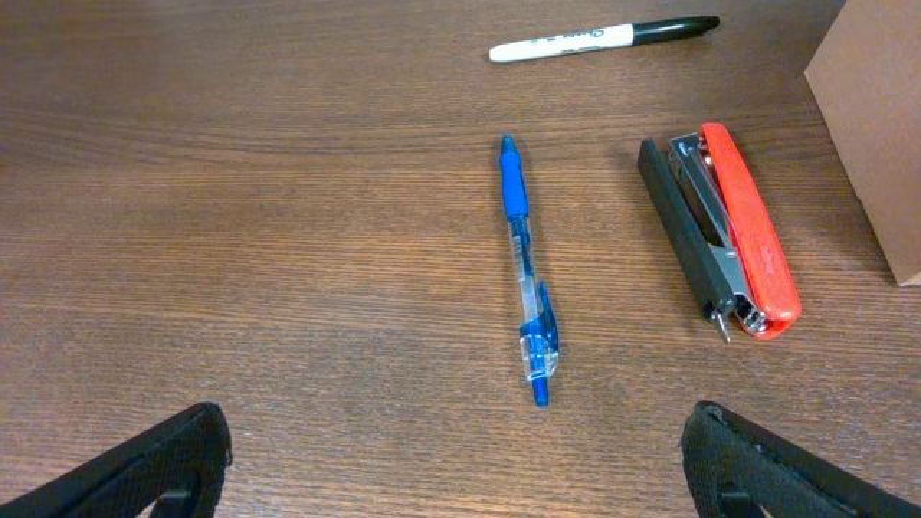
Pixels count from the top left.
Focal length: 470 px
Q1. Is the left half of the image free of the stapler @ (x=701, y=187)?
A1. yes

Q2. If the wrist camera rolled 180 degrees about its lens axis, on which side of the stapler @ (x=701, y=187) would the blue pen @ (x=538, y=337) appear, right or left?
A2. right

